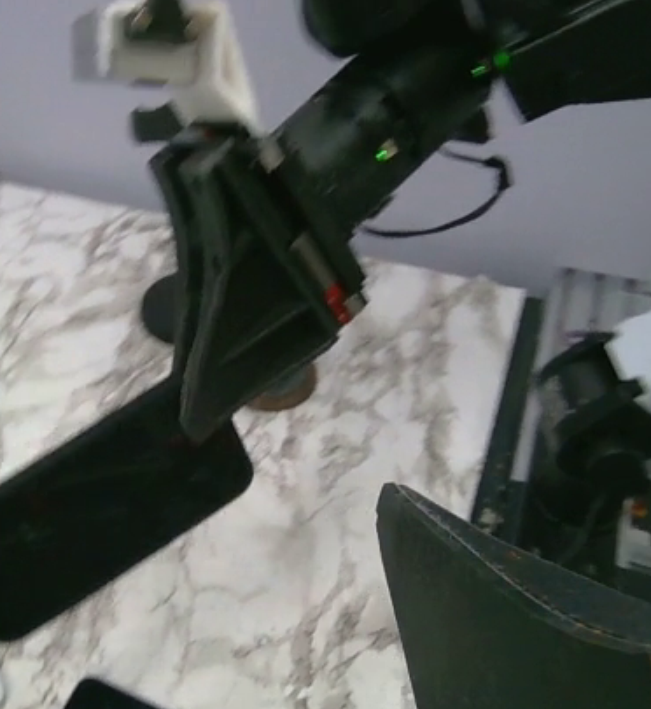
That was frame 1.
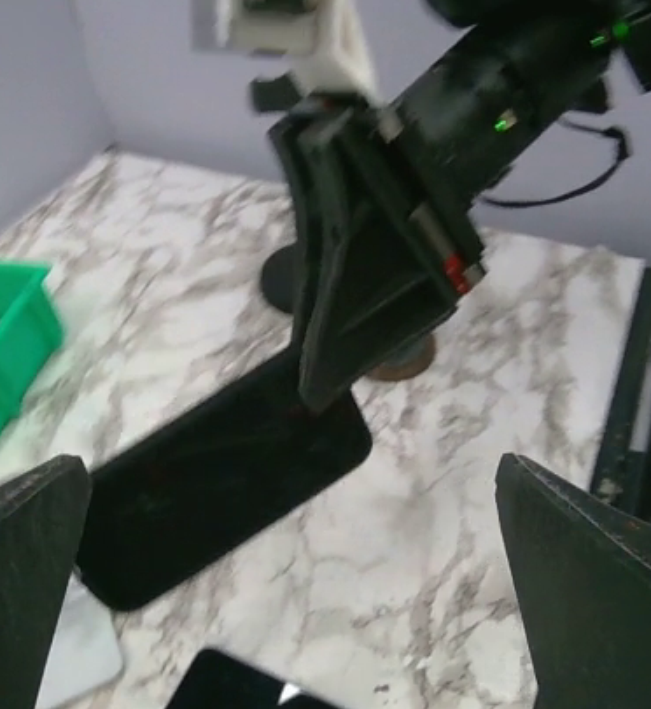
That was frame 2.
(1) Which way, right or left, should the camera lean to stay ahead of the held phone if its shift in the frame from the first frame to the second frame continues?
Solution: right
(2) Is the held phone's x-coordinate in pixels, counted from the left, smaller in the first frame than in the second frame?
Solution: yes
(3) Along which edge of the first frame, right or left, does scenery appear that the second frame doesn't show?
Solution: right
